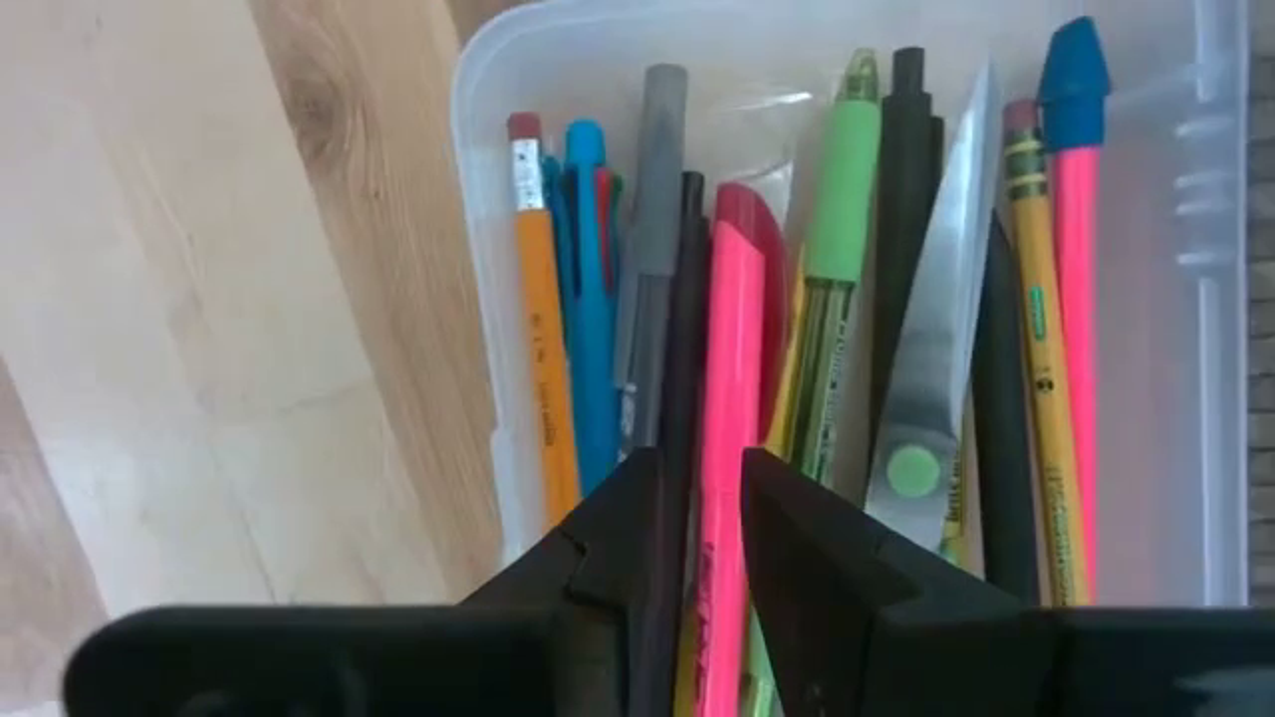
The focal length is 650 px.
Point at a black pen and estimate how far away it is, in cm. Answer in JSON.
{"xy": [1003, 427], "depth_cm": 13.2}
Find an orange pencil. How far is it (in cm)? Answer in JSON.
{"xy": [532, 222], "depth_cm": 13.0}
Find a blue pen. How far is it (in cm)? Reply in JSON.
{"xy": [590, 307], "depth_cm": 13.4}
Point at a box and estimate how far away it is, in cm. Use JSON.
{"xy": [554, 60], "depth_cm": 14.4}
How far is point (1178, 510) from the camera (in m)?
0.152
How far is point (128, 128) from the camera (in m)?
0.150
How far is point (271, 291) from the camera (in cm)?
15.3
